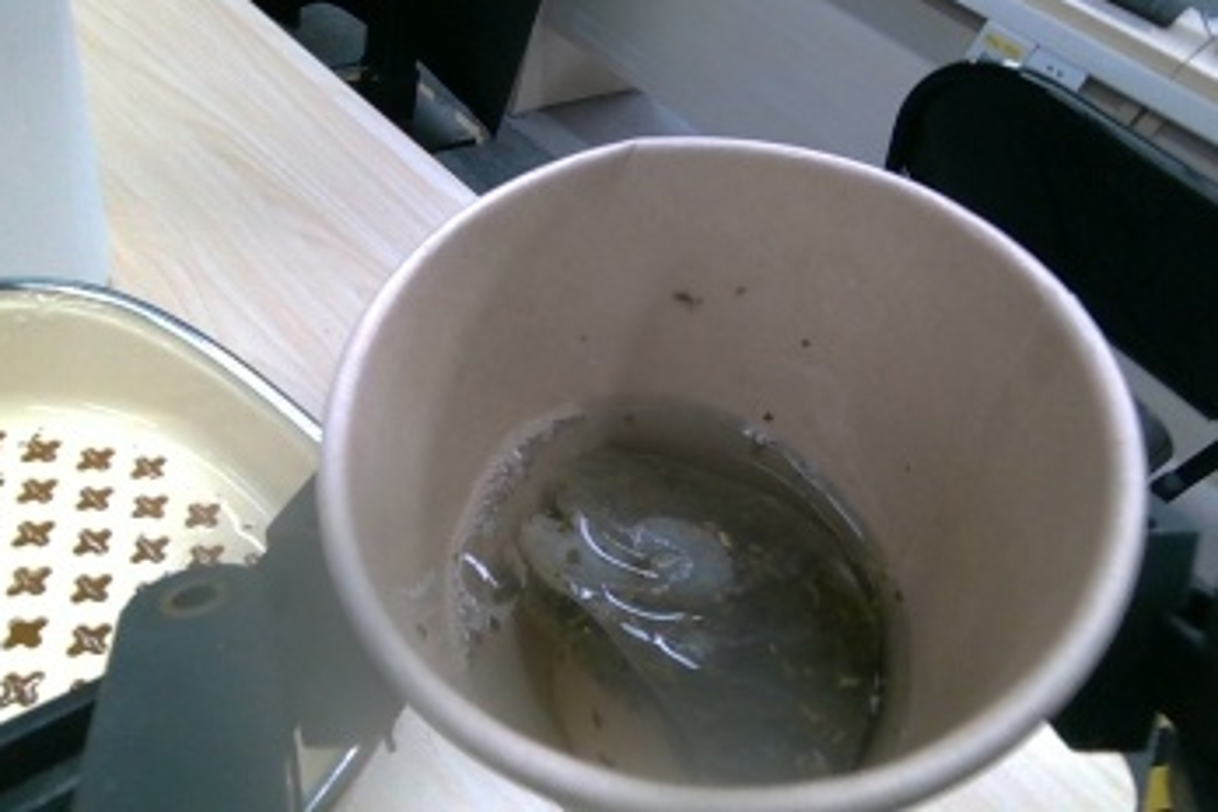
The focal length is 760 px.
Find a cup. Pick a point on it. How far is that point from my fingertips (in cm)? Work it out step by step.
Where the fingertips would meet: pixel (681, 435), depth: about 11.2 cm
Cup: pixel (733, 278), depth: about 10.6 cm
Ahead = object depth - fingertip depth = 10.6 - 11.2 = -0.6 cm
Right of the fingertips: about 0.7 cm
Down from the fingertips: about -2.2 cm
Straight-line distance = sqrt(ahead^2 + right^2 + down^2) = sqrt((-0.6)^2 + 0.7^2 + (-2.2)^2) = 2.4 cm
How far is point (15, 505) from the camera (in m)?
0.160
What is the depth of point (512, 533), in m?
0.112
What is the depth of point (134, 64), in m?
0.465
